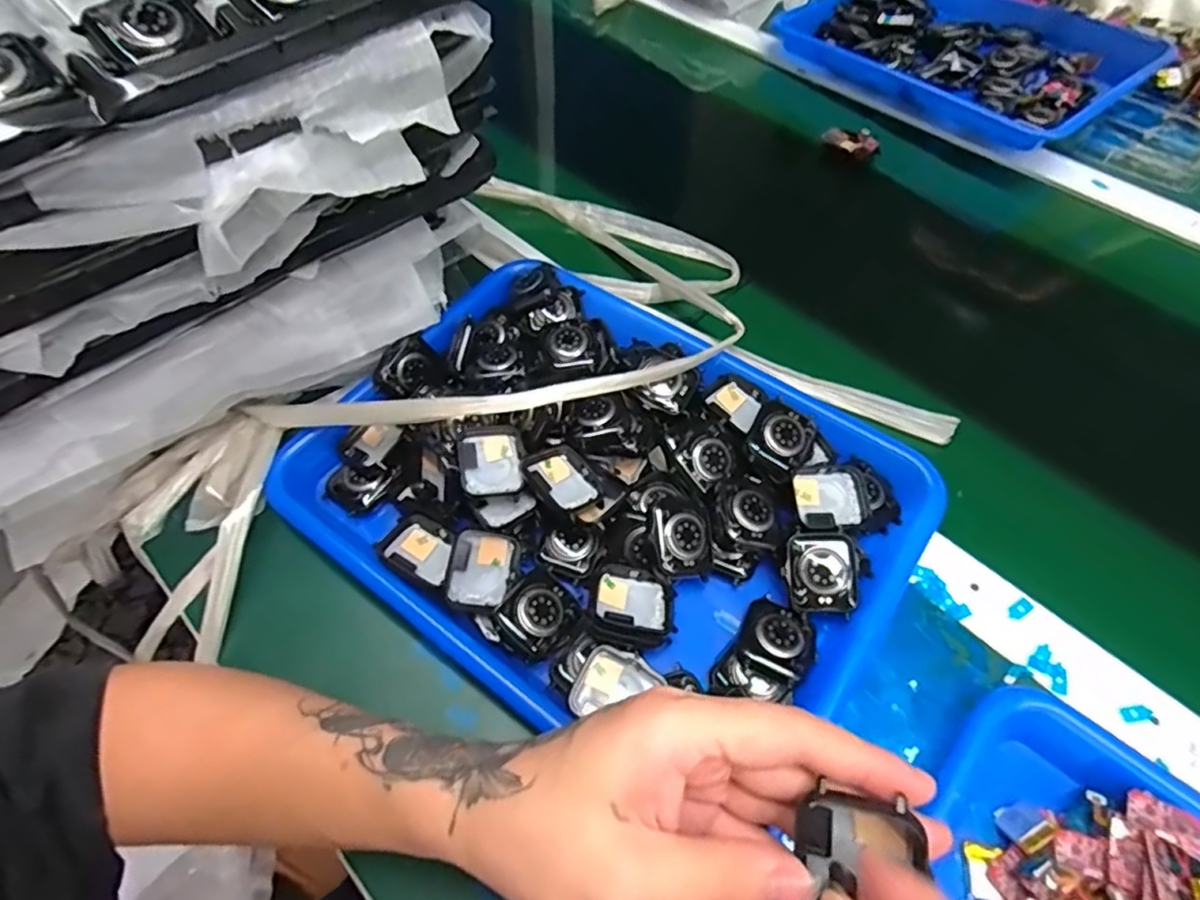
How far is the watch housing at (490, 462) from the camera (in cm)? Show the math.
Opposite edges: (490, 427), (490, 496)
Physical size ≈ 4.0 cm
Size in the image = 496 - 427 = 69 px
Focal length ≈ 630 px
Distance from the camera = focal length · physical size / size in the image = 630 · 4.0 / 69 = 36.5 cm
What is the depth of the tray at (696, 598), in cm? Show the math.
Opposite edges: (300, 429), (836, 716)
Physical size ≈ 34.8 cm
Size in the image = √((836 - 300)² + (716 - 429)²) = 608 px
Distance from the camera = focal length · physical size / size in the image = 630 · 34.8 / 608 = 36.1 cm
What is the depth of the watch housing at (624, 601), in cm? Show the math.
Opposite edges: (629, 565), (629, 649)
Physical size ≈ 4.4 cm
Size in the image = 649 - 565 = 84 px
Distance from the camera = focal length · physical size / size in the image = 630 · 4.4 / 84 = 33.0 cm
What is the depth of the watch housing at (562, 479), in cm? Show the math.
Opposite edges: (547, 448), (581, 510)
Physical size ≈ 4.0 cm
Size in the image = √((581 - 547)² + (510 - 448)²) = 71 px
Distance from the camera = focal length · physical size / size in the image = 630 · 4.0 / 71 = 35.5 cm
